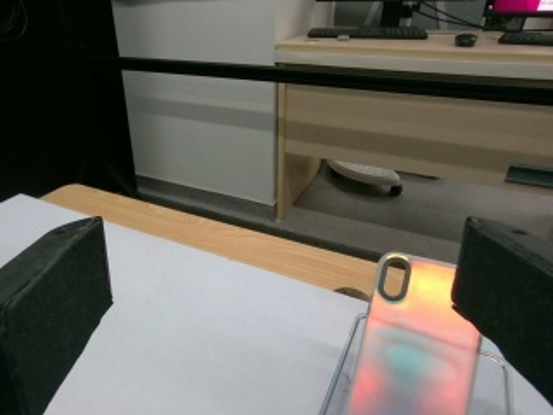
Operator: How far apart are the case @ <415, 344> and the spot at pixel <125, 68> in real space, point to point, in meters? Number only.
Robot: 1.35
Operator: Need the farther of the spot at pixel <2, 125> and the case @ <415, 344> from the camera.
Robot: spot at pixel <2, 125>
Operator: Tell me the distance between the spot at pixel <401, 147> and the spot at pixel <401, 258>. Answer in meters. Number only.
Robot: 1.18
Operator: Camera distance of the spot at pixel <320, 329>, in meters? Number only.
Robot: 0.37
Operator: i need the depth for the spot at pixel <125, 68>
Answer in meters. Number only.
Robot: 1.30
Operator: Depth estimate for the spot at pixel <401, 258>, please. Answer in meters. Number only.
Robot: 0.28
